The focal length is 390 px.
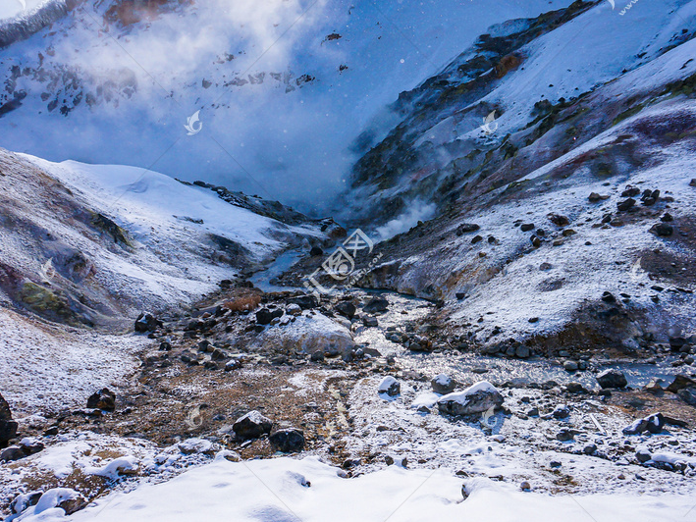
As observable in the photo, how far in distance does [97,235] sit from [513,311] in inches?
871

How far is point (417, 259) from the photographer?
2191 cm

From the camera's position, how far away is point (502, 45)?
6528 cm

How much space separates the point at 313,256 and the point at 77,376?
82.8ft

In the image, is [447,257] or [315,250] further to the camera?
[315,250]

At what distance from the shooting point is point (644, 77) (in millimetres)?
29733

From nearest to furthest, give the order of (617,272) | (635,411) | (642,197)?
(635,411)
(617,272)
(642,197)

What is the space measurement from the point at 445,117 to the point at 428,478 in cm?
5687

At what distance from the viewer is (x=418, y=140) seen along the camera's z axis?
53.2 meters

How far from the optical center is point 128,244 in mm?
24001

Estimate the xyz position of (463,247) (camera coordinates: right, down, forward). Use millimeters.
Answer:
(5950, -657, 19953)

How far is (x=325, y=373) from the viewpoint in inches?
458

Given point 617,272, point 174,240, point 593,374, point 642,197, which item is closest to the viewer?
point 593,374

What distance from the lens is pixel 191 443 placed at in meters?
6.84

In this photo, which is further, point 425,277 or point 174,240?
point 174,240

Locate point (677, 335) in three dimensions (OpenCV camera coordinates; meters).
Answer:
(9.71, 2.20, 11.45)

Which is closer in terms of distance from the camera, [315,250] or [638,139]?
[638,139]

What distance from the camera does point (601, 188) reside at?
1971 centimetres

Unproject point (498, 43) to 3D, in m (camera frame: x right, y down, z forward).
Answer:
(25.20, -36.47, 66.04)

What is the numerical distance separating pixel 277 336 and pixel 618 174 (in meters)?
19.4

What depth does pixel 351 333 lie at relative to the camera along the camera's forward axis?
15.6 meters

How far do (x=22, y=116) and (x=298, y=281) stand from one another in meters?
82.2

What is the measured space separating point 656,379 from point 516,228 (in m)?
10.6
